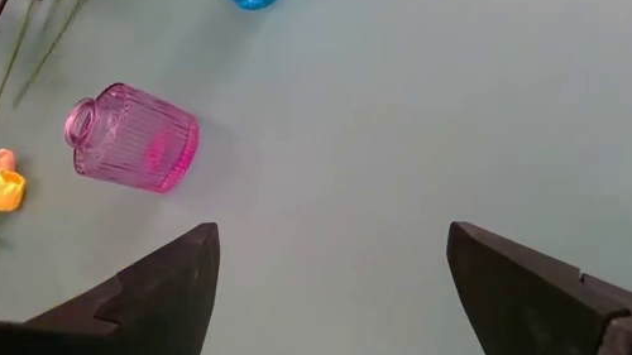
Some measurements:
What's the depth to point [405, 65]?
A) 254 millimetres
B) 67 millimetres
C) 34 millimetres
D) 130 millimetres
A) 254 millimetres
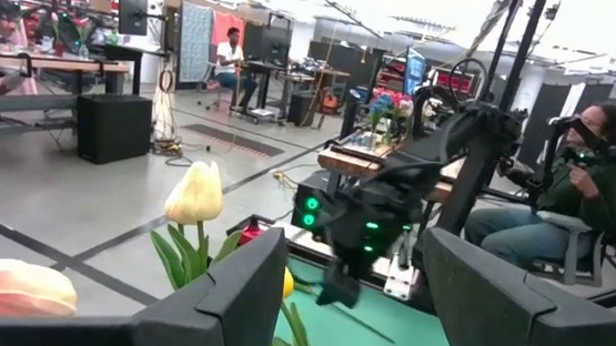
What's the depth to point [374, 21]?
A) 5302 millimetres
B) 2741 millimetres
A) 5302 millimetres
